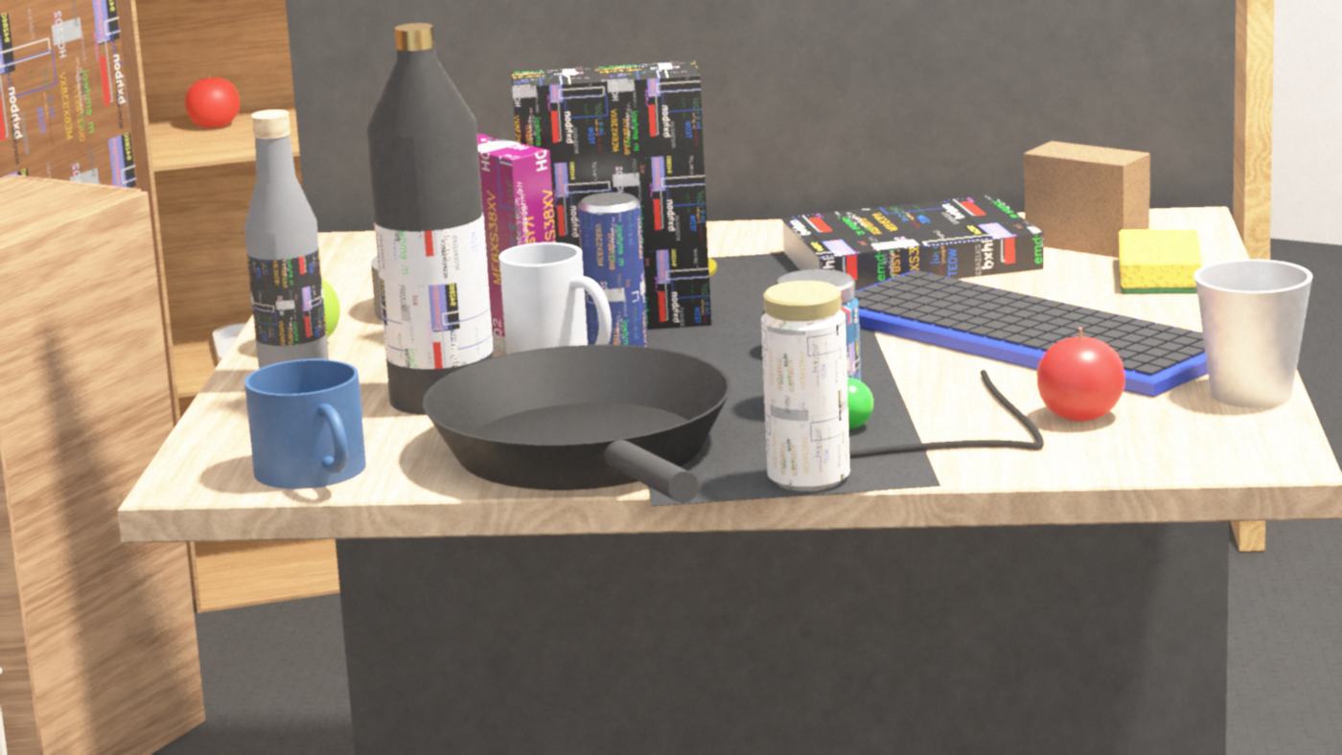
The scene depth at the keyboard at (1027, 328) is 2.4 meters.
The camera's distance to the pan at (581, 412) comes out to 2.3 meters.
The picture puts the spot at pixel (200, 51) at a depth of 3.9 meters.
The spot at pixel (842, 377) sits 2.1 meters from the camera.
